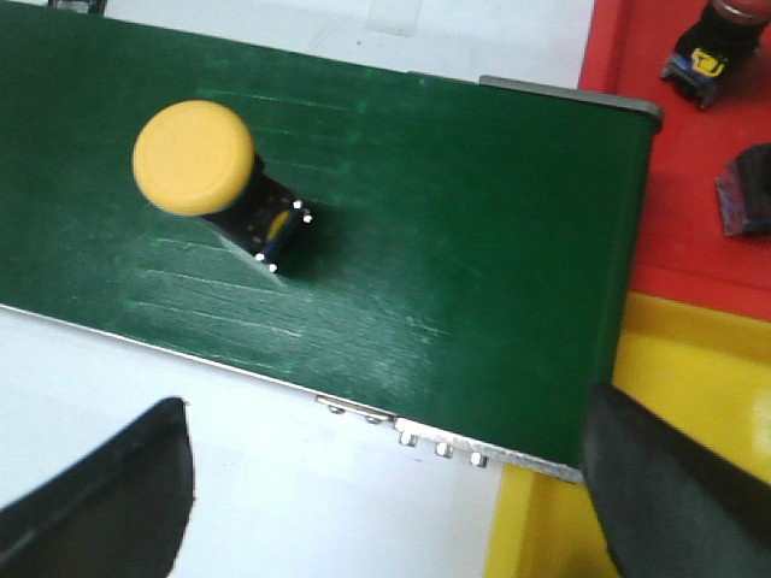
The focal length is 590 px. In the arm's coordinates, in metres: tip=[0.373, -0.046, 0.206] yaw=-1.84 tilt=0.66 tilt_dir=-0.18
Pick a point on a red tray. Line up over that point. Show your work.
Red tray: at (689, 264)
Going straight down, the gripper lands at: (422, 451)
Offset right in the image ≈ 0.136 m
Offset up in the image ≈ 0.088 m
Image right, in the arm's axes = (cos(yaw), sin(yaw)) = (cos(-1.84), sin(-1.84)) = (-0.266, -0.964)
Image up, in the arm's axes = (-sin(yaw), cos(yaw)) = (0.964, -0.266)
Move = offset right · image right + offset up · image up = 0.136 · (-0.266, -0.964) + 0.088 · (0.964, -0.266) = (0.049, -0.155) m
New position = tip + move = (0.373, -0.046) + (0.049, -0.155) = (0.422, -0.201) m
Length of the move = √(0.049² + (-0.155)²) = 0.163 m
Lined up before moving (within 0.02 m)? 0.163 ≥ 0.02, so no
